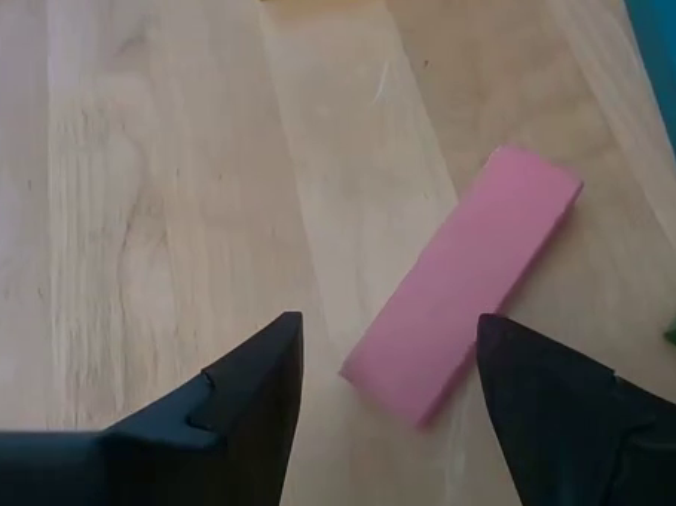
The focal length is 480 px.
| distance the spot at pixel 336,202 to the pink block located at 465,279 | 0.050 m |
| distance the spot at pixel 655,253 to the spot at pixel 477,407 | 0.061 m |
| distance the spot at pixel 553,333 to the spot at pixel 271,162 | 0.100 m |
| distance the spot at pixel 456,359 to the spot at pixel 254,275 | 0.067 m |
